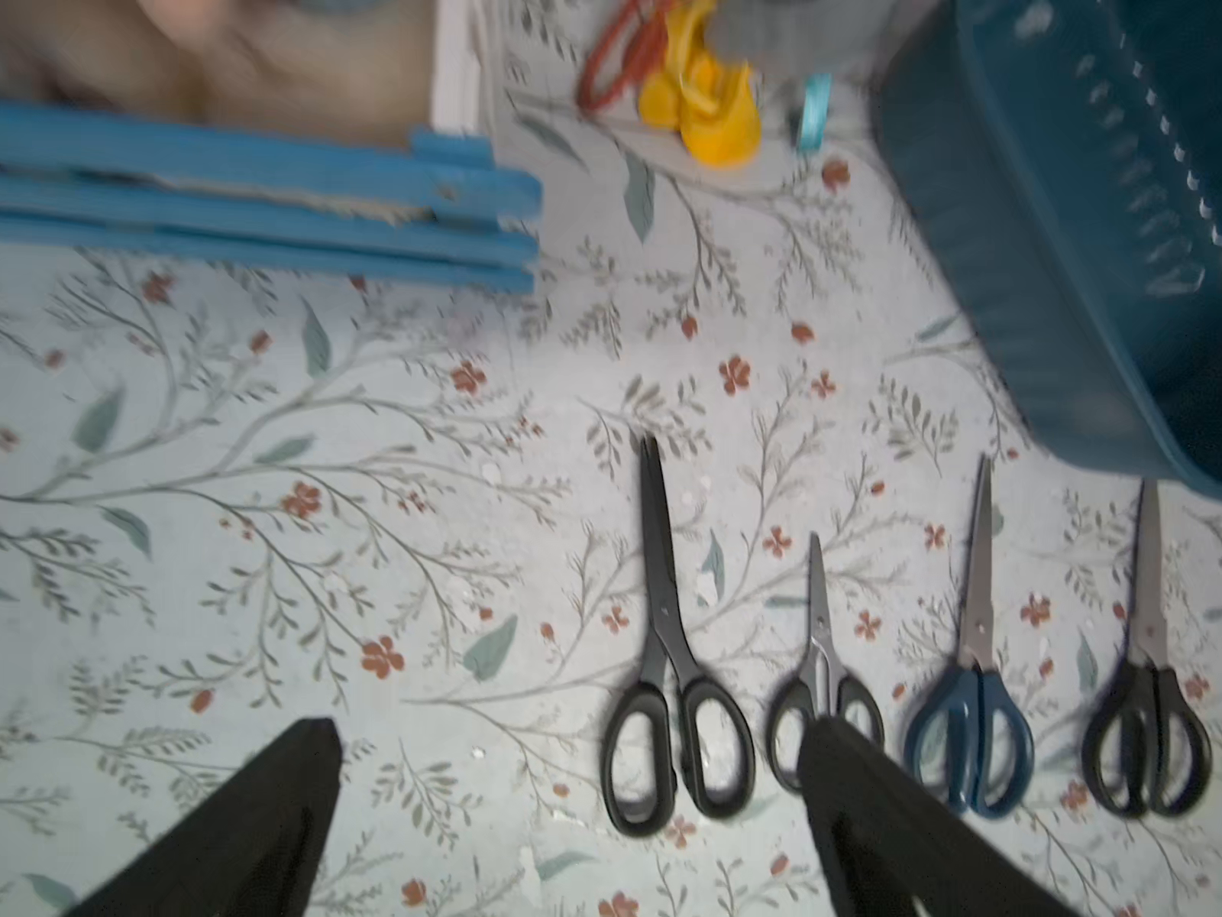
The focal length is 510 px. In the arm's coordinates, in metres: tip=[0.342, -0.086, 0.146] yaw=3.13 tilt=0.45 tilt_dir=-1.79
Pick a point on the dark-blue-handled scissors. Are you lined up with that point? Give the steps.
Dark-blue-handled scissors: pixel (967, 698)
Going straight down, the gripper lands at: (555, 561)
Gap right in the image ≈ 0.200 m
Gap up in the image ≈ -0.067 m
Image right, in the arm's axes = (cos(yaw), sin(yaw)) = (cos(3.13), sin(3.13)) = (-1.000, 0.012)
Image up, in the arm's axes = (-sin(yaw), cos(yaw)) = (-0.012, -1.000)
Move = gap right × image right + gap up × image up = 0.200 × (-1.000, 0.012) + (-0.067) × (-0.012, -1.000) = (-0.199, 0.069) m
Target = tip + move = (0.342, -0.086) + (-0.199, 0.069) = (0.143, -0.017) m
Distance to move = √((-0.199)² + 0.069²) = 0.211 m
Lined up (within 0.02 m)? 0.211 ≥ 0.02, so no
